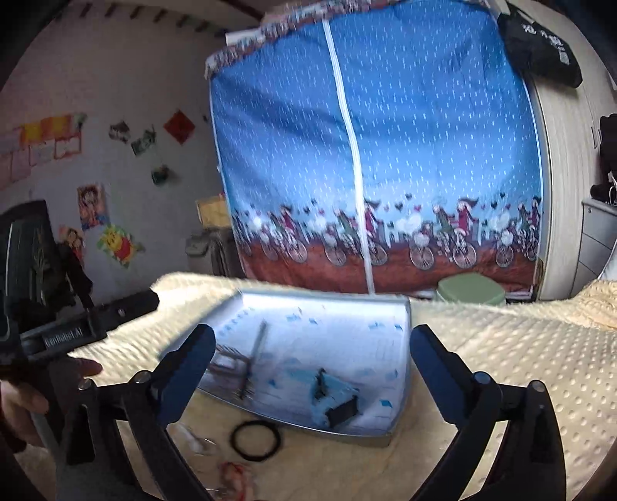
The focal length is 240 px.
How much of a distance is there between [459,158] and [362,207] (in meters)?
0.42

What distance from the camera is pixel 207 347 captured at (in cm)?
9.5

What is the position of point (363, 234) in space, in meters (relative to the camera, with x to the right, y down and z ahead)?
(0.210, -0.099, 0.908)

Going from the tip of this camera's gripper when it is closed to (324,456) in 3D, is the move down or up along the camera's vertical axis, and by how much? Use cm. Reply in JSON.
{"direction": "down", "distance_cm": 15.4}

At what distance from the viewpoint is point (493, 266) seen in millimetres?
726

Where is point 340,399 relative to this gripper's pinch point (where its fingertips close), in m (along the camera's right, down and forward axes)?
(0.028, 0.098, 0.069)

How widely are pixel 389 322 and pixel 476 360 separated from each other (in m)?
0.16

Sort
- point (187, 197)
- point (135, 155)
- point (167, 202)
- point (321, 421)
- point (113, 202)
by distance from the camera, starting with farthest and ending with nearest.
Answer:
point (187, 197)
point (167, 202)
point (135, 155)
point (113, 202)
point (321, 421)

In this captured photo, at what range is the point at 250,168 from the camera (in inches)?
42.63

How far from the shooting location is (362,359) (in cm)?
29.5

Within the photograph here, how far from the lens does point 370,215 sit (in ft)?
2.84

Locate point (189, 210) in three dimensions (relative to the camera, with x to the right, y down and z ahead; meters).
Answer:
(-1.299, -0.532, 2.278)

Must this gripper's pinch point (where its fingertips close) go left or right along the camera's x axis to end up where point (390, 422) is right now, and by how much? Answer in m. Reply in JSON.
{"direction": "right", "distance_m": 0.082}

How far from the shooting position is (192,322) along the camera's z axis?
413 mm

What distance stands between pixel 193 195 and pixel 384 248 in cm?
221.5

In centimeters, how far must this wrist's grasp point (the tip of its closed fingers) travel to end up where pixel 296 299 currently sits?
32.5

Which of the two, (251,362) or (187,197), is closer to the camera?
(251,362)

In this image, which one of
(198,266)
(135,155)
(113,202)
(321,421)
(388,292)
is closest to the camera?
(321,421)

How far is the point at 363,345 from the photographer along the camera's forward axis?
1.057 ft

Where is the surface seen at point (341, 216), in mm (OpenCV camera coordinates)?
(123, -173, 925)

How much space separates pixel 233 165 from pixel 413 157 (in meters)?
0.88

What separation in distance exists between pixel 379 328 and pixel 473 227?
25.18 inches

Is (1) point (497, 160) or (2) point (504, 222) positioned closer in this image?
(1) point (497, 160)

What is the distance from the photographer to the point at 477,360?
0.23 metres

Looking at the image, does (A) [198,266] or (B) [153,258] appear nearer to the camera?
(A) [198,266]

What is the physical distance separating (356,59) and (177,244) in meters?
2.22

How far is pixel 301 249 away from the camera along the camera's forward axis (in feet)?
3.62
